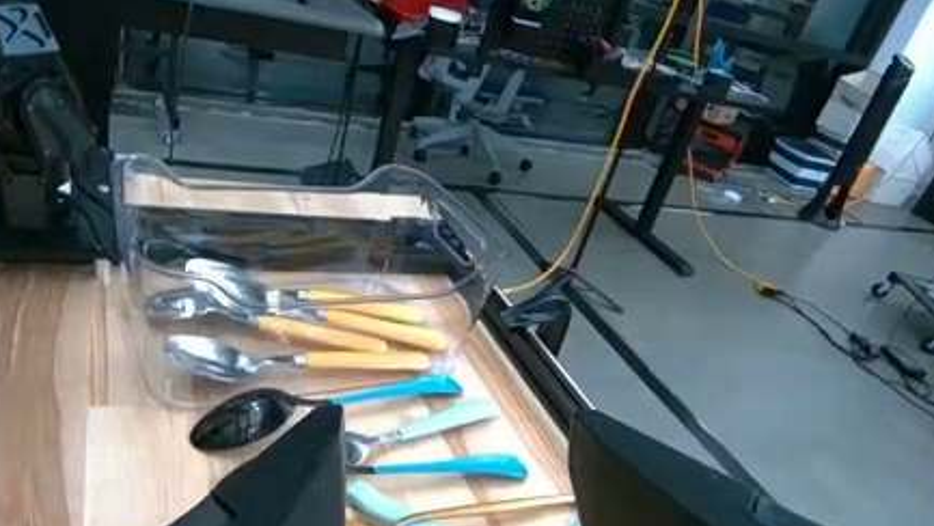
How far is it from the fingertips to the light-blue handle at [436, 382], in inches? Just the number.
15.7
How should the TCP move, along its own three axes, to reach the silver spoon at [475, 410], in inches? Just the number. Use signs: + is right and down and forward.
1.4, 7.3, 13.7
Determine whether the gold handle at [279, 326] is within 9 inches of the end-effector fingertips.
no
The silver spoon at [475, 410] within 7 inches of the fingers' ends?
no
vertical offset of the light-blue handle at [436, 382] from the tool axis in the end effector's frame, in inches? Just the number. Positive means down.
6.7
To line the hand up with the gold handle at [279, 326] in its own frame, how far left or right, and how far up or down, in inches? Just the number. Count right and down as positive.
-4.2, 5.3
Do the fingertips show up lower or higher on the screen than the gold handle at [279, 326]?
lower
